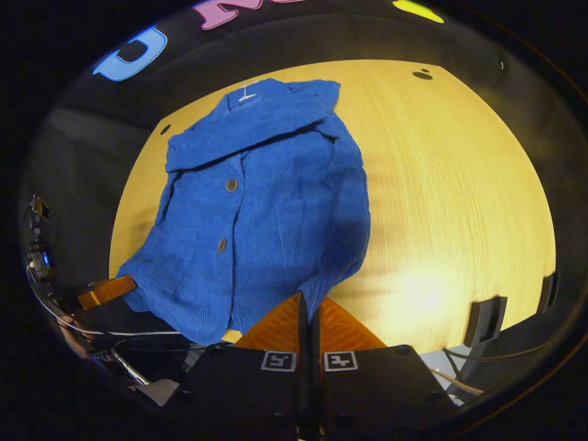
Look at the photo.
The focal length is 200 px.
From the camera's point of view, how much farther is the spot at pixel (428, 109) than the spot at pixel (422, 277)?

roughly 65 millimeters

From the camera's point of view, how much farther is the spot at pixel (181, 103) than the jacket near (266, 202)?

roughly 301 millimeters

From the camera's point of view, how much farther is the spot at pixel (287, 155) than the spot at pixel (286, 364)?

roughly 232 millimeters

